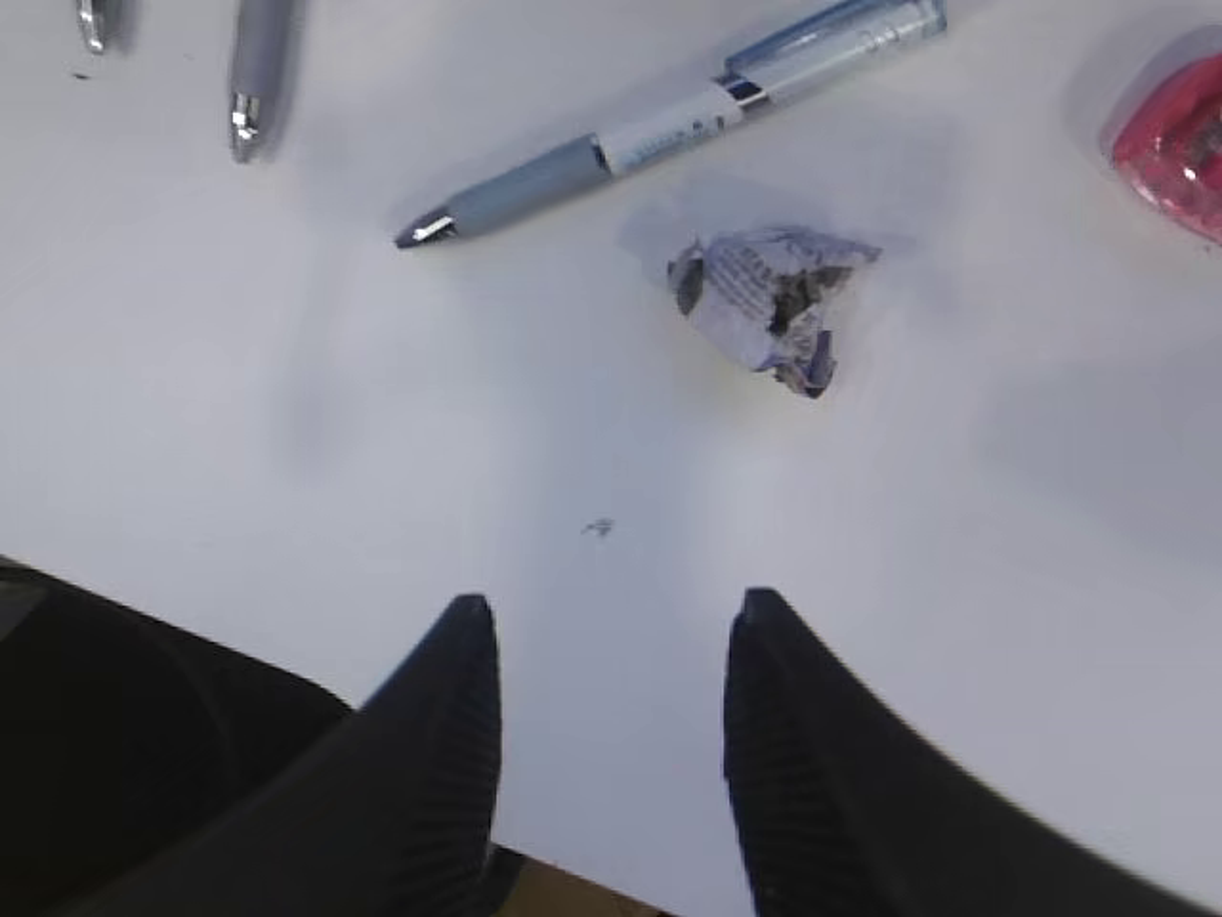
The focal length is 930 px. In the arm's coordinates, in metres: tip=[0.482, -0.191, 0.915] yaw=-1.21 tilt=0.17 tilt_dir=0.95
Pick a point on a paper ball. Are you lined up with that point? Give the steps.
Paper ball: pixel (766, 295)
Going straight down, the gripper lands at: (641, 384)
Offset right in the picture ≈ 0.029 m
Offset up in the picture ≈ 0.028 m
Picture right, in the arm's axes = (cos(yaw), sin(yaw)) = (cos(-1.21), sin(-1.21)) = (0.353, -0.936)
Picture up, in the arm's axes = (-sin(yaw), cos(yaw)) = (0.936, 0.353)
Move = offset right × picture right + offset up × picture up = 0.029 × (0.353, -0.936) + 0.028 × (0.936, 0.353) = (0.036, -0.017) m
Target = tip + move = (0.482, -0.191) + (0.036, -0.017) = (0.518, -0.208) m
Length of the move = √(0.036² + (-0.017)²) = 0.040 m
Lined up (within 0.02 m)? 0.040 ≥ 0.02, so no
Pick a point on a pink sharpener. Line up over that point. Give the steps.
Pink sharpener: pixel (1175, 127)
Going straight down, the gripper lands at: (641, 384)
Offset right in the picture ≈ 0.118 m
Offset up in the picture ≈ 0.062 m
Picture right, in the arm's axes = (cos(yaw), sin(yaw)) = (cos(-1.21), sin(-1.21)) = (0.353, -0.936)
Picture up, in the arm's axes = (-sin(yaw), cos(yaw)) = (0.936, 0.353)
Move = offset right × picture right + offset up × picture up = 0.118 × (0.353, -0.936) + 0.062 × (0.936, 0.353) = (0.100, -0.089) m
Target = tip + move = (0.482, -0.191) + (0.100, -0.089) = (0.582, -0.280) m
Length of the move = √(0.100² + (-0.089)²) = 0.134 m
Lined up before moving (within 0.02 m)? 0.134 ≥ 0.02, so no
